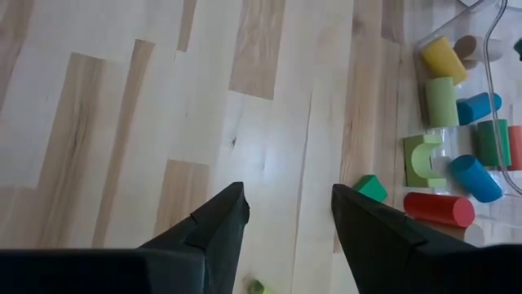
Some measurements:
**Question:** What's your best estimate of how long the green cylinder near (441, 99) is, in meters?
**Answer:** approx. 0.059 m

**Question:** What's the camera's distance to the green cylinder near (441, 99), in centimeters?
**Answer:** approx. 31.8 cm

